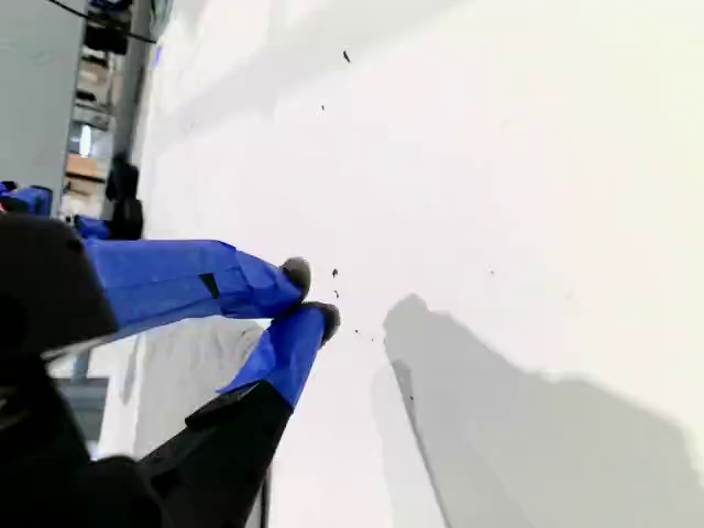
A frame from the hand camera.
Input: What is the distance between the camera and point <671, 245>?
Output: 3.5 inches
Input: Is point <637, 226> nearer the camera than point <191, 144>, or is it the reverse?
Output: point <637, 226>
Input: Give me the depth of point <512, 41>.
Output: 5.0 inches
Input: How far does point <671, 245> sit from point <481, 371>?
Output: 2.1 inches
Input: What distance is point <365, 90> from the camera at?
Output: 7.4 inches
Input: Please report the distance between the lens and point <413, 494>.
Output: 5.4 inches
